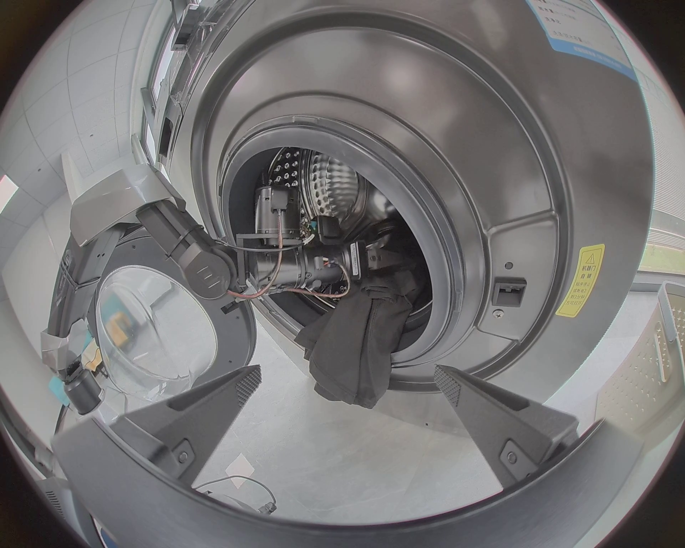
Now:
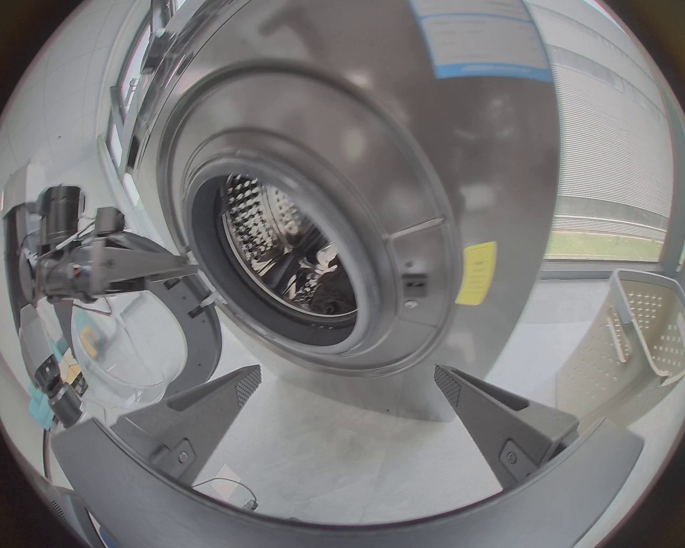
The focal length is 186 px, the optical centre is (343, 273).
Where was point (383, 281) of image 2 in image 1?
[470, 285]
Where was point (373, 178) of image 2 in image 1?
[483, 154]
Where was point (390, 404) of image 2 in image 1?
[430, 418]
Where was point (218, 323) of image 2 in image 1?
[253, 319]
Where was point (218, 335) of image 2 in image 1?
[252, 332]
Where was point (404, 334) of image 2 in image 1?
[476, 348]
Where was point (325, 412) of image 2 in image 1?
[356, 419]
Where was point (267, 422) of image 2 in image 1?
[294, 423]
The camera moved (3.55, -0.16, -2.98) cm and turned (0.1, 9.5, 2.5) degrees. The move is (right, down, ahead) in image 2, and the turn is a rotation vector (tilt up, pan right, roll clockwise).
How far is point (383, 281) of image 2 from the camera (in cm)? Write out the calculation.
Match in image 1: (470, 285)
Lens distortion: too large to triangulate
Depth ≈ 16.0 cm
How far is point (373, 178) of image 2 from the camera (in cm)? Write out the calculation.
Match in image 1: (483, 154)
Lens distortion: too large to triangulate
Depth ≈ 10.8 cm
